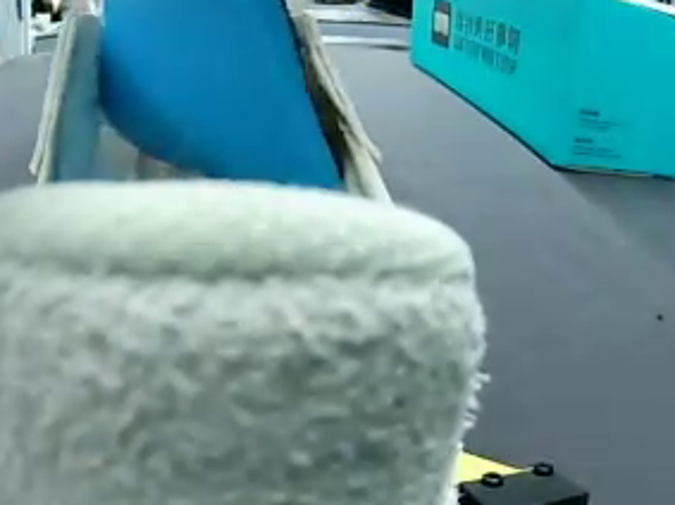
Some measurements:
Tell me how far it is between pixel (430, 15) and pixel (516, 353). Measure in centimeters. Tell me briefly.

My estimate is 50.2 centimeters.

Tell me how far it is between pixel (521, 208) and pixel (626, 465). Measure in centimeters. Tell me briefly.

My estimate is 18.5 centimeters.

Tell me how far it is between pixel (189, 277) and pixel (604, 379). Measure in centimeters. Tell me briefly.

My estimate is 19.2 centimeters.

